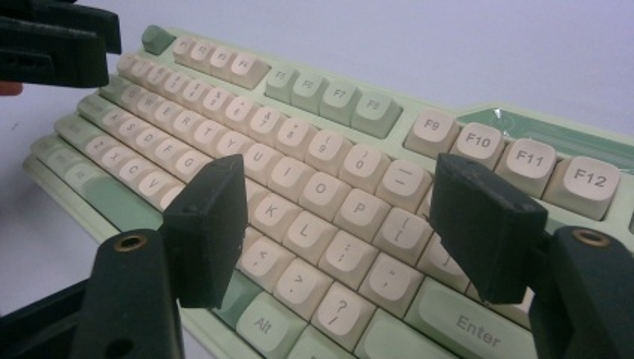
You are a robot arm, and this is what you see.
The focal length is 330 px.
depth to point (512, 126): 13.6 centimetres
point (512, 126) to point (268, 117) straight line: 11.1 centimetres
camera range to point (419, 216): 12.8 centimetres
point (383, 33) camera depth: 23.6 centimetres
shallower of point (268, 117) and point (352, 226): Point (352, 226)
